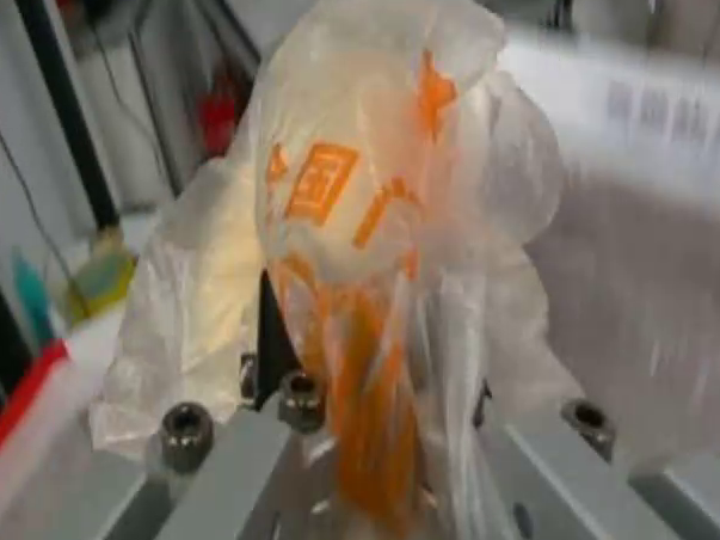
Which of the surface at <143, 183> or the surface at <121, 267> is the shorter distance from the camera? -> the surface at <121, 267>
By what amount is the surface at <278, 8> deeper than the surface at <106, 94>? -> ~3.6 ft
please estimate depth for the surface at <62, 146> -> ~4.2 ft
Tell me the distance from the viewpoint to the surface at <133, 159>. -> ~5.8 ft
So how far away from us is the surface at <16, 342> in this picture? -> ~2.7 ft
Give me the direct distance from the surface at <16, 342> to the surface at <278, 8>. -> ~7.2 ft
